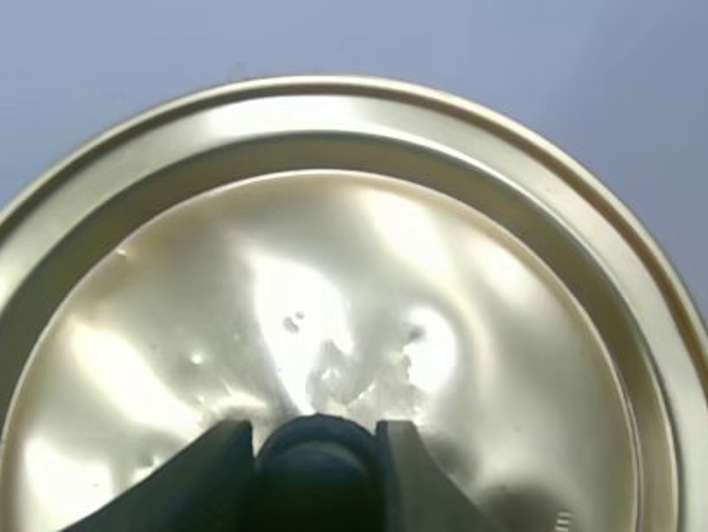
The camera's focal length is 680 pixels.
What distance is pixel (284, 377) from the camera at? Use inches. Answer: ~6 inches
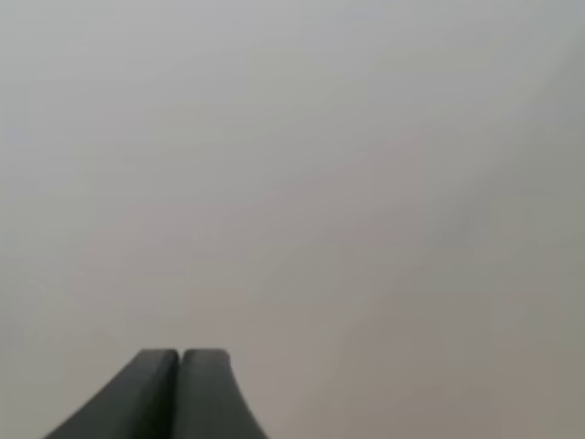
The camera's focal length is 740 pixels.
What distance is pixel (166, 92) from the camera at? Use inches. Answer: ~23 inches
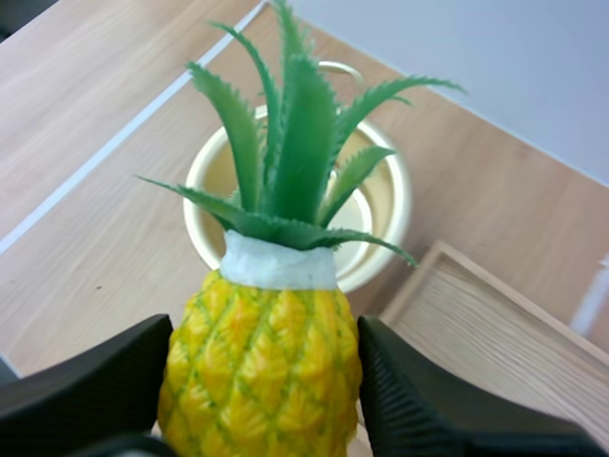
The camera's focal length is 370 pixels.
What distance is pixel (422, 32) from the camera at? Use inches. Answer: ~13 inches
